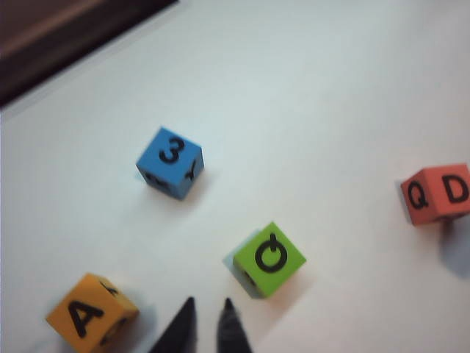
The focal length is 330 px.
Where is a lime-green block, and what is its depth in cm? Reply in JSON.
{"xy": [269, 259], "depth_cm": 31.8}
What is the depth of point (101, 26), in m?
0.46
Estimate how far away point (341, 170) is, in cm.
40.8
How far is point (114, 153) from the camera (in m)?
0.40
